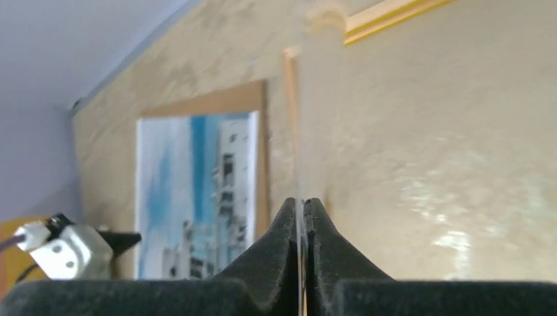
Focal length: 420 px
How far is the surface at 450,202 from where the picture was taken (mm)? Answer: 375 millimeters
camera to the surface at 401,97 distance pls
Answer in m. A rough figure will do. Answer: 0.41 meters
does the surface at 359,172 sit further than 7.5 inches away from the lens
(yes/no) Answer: Yes
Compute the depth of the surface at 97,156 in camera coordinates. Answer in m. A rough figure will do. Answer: 0.86 meters
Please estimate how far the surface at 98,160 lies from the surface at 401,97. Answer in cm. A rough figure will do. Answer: 65 centimeters
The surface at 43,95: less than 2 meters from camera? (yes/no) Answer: Yes
